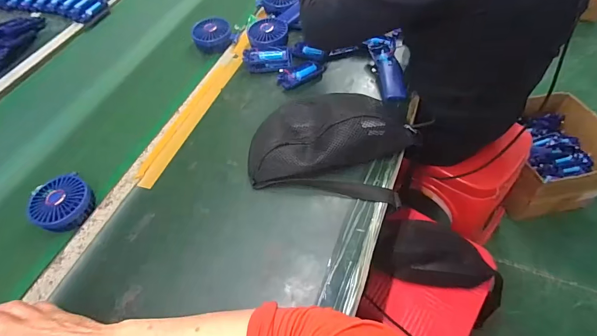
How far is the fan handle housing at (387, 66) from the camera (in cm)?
71.3
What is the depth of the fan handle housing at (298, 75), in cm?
71.7
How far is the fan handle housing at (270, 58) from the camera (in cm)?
74.0
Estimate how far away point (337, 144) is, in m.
0.541
